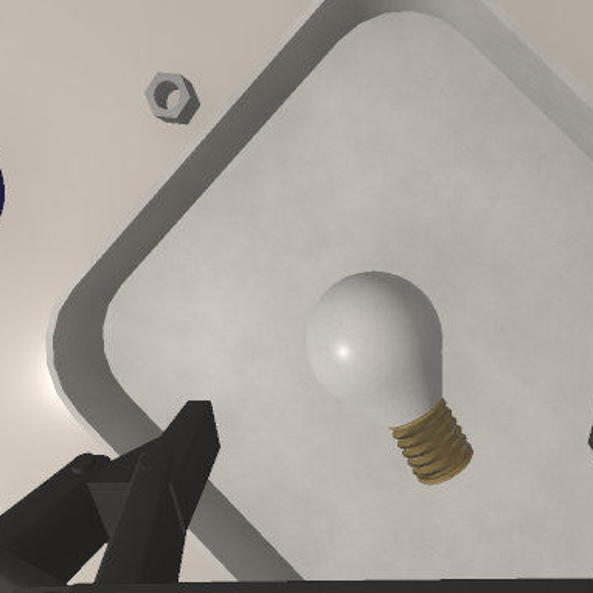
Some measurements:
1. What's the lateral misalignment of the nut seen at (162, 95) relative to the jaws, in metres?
left 0.105 metres
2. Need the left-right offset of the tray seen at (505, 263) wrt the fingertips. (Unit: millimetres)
right 51 millimetres
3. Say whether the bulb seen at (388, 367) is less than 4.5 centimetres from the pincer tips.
yes
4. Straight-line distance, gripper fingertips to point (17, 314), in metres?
0.219 metres
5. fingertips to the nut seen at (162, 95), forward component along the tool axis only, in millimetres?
130 millimetres
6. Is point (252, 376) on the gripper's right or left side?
left
